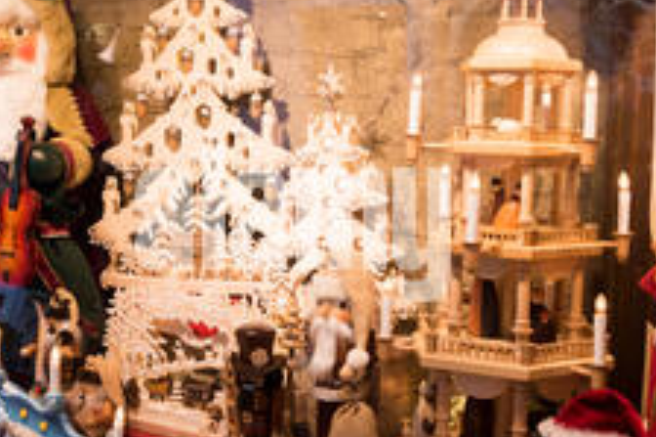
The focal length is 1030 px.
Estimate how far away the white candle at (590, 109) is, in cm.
188.9
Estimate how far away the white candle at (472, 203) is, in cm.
189.1
